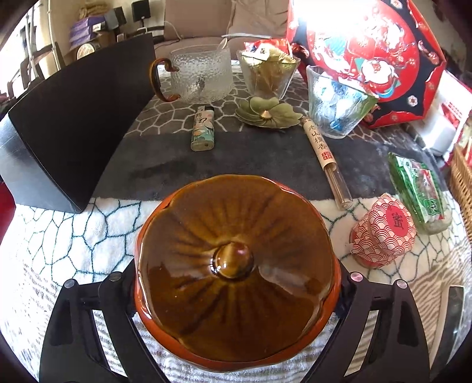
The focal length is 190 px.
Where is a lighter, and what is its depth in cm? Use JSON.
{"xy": [202, 130], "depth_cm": 18.0}
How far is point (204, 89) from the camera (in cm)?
22.6
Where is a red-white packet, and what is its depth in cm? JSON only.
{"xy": [383, 233], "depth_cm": 8.3}
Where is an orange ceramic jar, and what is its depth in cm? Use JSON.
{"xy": [236, 265], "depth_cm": 5.9}
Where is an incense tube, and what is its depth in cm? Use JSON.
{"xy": [324, 156], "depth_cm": 15.8}
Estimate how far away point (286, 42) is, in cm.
20.1
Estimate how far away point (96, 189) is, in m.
0.146
